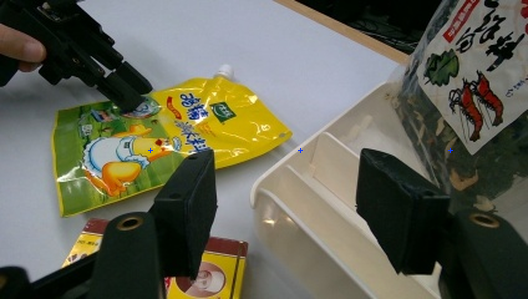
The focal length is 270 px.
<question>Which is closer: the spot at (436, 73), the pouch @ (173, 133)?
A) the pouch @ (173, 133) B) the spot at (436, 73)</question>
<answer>B) the spot at (436, 73)</answer>
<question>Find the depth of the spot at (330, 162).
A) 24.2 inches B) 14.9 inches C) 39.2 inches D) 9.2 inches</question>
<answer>D) 9.2 inches</answer>
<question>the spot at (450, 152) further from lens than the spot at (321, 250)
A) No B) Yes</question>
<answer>B) Yes</answer>
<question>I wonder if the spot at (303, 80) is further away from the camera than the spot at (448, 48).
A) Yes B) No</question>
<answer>A) Yes</answer>
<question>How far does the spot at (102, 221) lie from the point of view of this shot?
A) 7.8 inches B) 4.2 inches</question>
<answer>A) 7.8 inches</answer>
